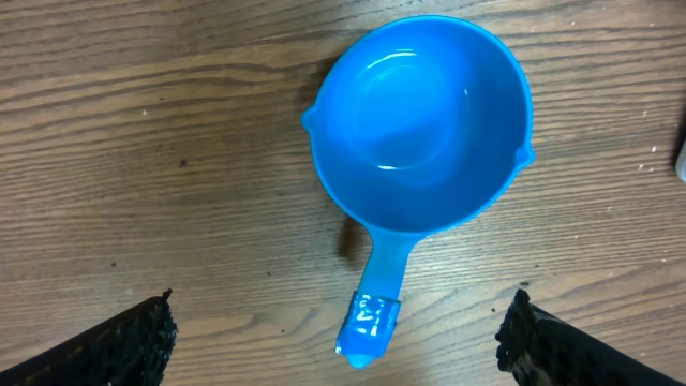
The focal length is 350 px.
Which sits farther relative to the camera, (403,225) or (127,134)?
(127,134)

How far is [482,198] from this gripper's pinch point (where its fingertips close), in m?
0.087

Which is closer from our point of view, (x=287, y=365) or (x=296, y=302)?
(x=296, y=302)

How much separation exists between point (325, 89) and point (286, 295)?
0.488ft

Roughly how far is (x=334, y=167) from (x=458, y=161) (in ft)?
0.210

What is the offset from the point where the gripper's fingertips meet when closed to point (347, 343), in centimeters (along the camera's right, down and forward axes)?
(0.3, 4.2, 8.0)

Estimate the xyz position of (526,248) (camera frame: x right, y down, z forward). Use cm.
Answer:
(11.3, 3.4, 21.5)

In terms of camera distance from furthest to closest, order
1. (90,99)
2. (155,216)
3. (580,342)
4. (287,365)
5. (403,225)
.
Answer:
(287,365) > (155,216) > (90,99) > (403,225) > (580,342)

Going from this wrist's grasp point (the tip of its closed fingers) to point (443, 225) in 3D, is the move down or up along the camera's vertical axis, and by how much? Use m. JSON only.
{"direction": "up", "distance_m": 0.020}

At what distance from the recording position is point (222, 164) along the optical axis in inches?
7.51

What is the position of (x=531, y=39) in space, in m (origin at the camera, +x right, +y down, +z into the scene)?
(0.090, -0.074, 0.166)

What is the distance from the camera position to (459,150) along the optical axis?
0.175 meters

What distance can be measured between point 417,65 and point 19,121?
20.7 cm

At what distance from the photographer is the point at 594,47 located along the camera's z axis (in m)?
0.167

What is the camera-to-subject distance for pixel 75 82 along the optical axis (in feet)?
0.568

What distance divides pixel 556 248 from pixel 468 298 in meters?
0.063

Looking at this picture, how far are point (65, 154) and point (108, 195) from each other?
0.030m

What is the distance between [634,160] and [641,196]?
2.6cm

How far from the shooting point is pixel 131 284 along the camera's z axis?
224mm

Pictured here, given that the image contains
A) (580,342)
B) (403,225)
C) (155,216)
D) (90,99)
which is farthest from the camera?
(155,216)

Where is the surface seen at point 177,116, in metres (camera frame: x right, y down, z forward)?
(-0.087, -0.040, 0.180)

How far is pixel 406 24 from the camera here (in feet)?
0.399

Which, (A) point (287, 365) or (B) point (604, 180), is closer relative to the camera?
(B) point (604, 180)

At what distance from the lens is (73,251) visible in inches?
8.41

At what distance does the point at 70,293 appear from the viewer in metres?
0.227

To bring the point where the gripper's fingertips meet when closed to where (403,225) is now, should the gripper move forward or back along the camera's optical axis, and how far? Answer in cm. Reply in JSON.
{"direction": "forward", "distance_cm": 6.0}

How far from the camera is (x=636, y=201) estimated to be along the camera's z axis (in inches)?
7.94
